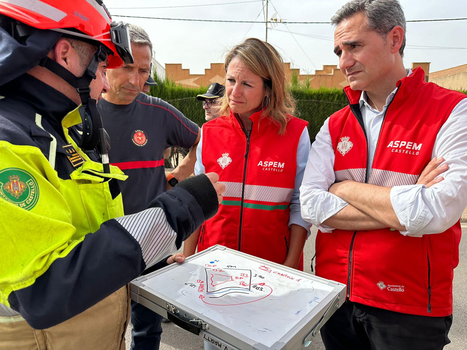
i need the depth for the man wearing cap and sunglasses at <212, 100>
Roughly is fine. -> 318 centimeters
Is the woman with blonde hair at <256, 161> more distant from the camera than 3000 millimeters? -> No
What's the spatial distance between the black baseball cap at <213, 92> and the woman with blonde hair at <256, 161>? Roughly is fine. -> 203 centimeters
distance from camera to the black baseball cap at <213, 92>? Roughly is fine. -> 324 centimeters
